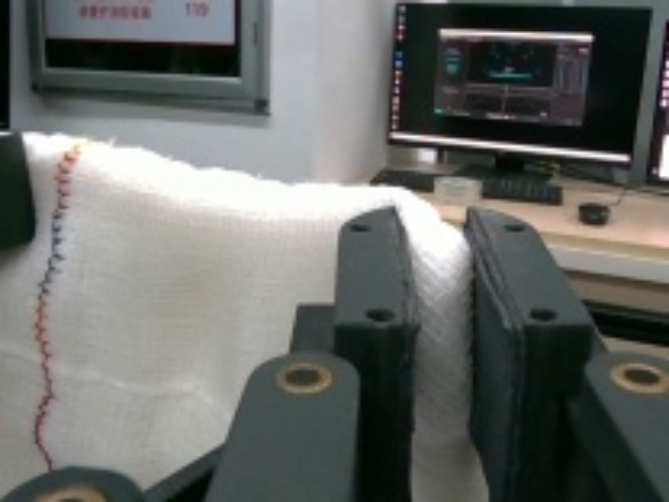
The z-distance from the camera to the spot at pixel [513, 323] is 0.08 metres.
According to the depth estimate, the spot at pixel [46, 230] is 0.15 metres from the camera.
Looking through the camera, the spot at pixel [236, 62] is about 1.45 metres away.
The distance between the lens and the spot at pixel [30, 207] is 0.15 metres.
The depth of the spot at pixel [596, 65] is 1.55 metres.
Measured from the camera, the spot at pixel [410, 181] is 1.64 metres away.
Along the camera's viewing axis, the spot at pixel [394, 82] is 1.78 metres out.
